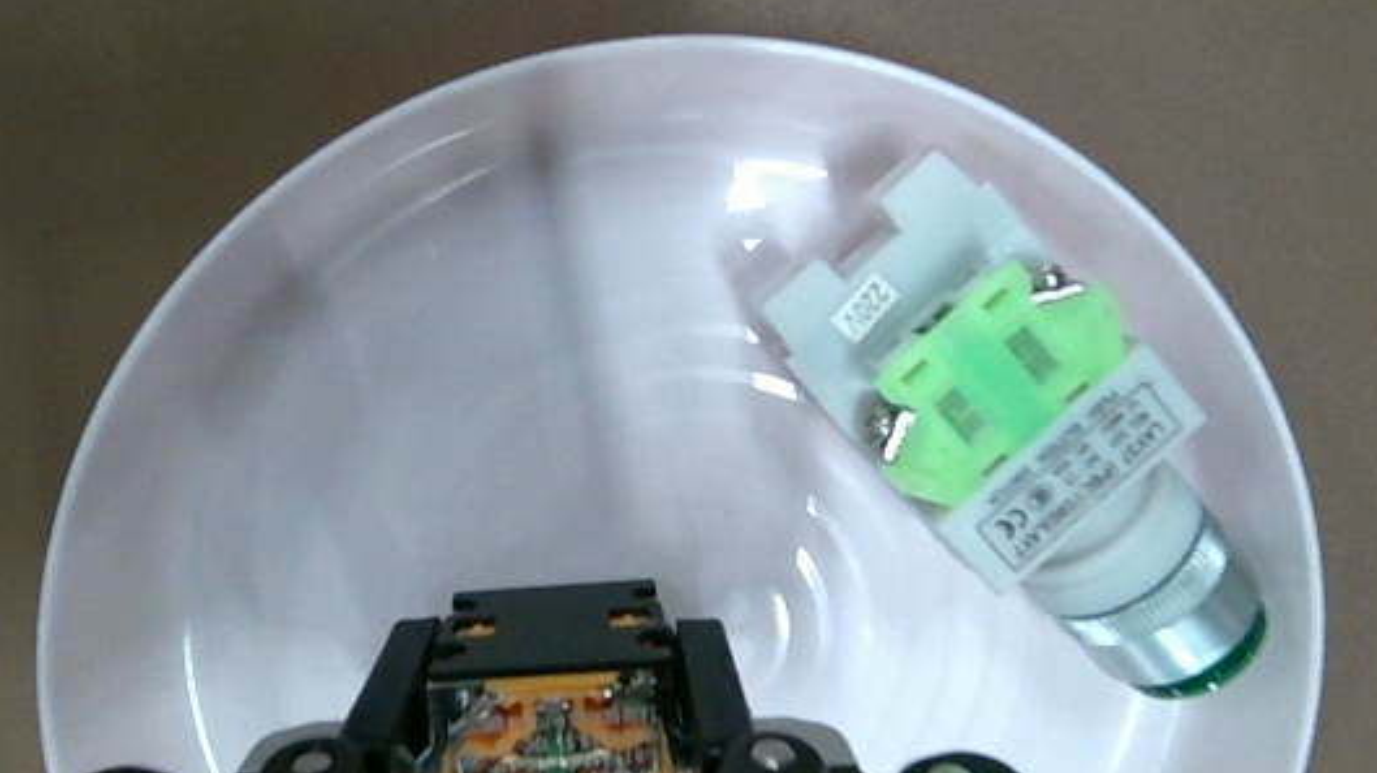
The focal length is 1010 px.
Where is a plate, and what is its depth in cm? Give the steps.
Position in the image: (467, 360)
Edge pixels: (112, 377), (1312, 517)
Span in pixels = √((1312 − 112)² + (517 − 377)²) = 1208 px
Actual span ≈ 16.7 cm
Distance = focal length × actual span / span in pixels = 1010 × 16.7 / 1208 = 14.0 cm
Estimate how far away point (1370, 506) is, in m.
0.17
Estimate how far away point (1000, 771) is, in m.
0.11
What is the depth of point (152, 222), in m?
0.15
